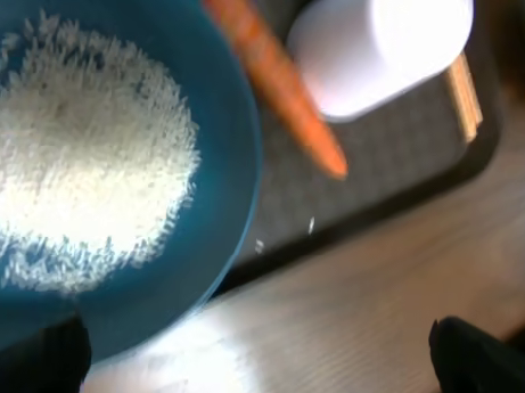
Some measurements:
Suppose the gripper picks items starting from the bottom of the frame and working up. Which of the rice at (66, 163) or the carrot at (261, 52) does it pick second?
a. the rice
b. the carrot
b. the carrot
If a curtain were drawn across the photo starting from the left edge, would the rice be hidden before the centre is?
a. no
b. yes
b. yes
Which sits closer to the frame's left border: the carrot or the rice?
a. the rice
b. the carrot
a. the rice
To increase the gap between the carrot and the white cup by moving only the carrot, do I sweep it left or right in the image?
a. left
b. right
a. left
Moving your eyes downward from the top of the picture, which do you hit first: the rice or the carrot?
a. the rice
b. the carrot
b. the carrot
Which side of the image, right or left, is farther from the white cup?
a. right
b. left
b. left
